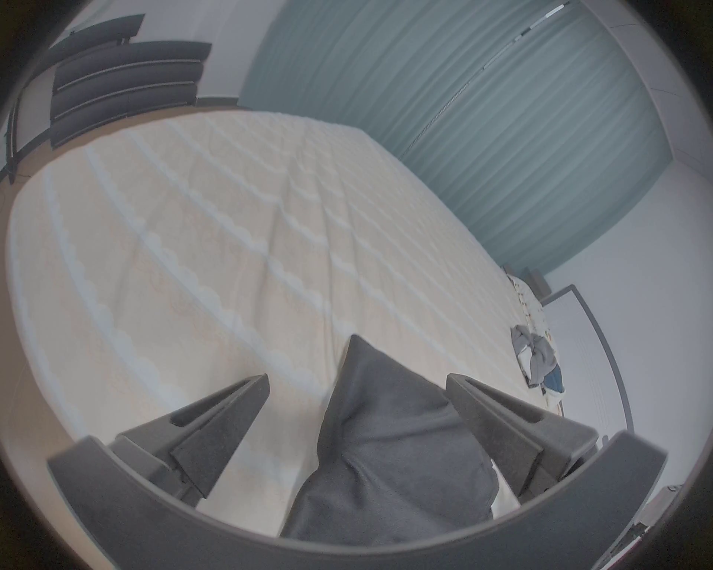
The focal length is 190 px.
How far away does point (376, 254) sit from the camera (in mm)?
319

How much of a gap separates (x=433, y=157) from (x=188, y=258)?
1.568 m

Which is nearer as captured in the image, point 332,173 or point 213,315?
point 213,315

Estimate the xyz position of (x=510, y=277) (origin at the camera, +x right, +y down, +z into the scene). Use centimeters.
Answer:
(123.2, -6.0, 127.2)

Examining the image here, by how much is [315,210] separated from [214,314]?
0.684ft

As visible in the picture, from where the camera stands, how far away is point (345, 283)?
0.243m

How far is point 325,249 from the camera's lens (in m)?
0.251

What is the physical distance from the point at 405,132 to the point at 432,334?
146.6 centimetres

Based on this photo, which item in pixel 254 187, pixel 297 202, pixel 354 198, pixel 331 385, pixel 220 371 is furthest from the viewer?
pixel 354 198

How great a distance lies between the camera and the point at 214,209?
0.600 feet

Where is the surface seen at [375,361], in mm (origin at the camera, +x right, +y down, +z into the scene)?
(21, 77, 188)

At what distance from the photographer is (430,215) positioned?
0.690 meters

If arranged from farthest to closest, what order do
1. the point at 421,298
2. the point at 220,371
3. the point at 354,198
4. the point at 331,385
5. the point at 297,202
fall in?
1. the point at 354,198
2. the point at 421,298
3. the point at 297,202
4. the point at 331,385
5. the point at 220,371

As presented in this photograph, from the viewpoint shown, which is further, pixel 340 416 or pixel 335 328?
pixel 335 328

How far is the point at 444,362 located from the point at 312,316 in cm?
22.5

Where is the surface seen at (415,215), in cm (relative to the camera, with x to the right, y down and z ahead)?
(18.9, -22.0, 56.8)

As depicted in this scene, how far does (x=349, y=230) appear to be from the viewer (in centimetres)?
30.7

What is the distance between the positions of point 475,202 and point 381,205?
51.10 inches

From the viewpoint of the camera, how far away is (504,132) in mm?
888

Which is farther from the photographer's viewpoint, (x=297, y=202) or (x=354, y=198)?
(x=354, y=198)

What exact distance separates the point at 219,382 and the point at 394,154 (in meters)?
1.608

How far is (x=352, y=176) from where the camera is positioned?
45.2 centimetres

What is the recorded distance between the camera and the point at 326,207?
0.304m
